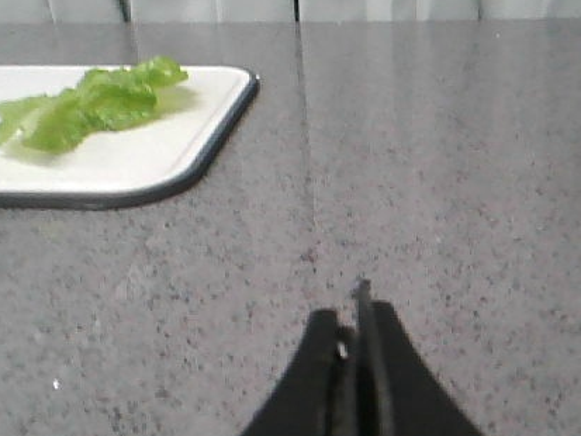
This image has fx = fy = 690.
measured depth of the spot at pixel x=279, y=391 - 8.8 cm.
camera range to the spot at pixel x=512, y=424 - 23.9 cm.
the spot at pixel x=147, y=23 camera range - 78.8 cm.
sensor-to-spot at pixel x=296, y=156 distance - 44.3 cm.
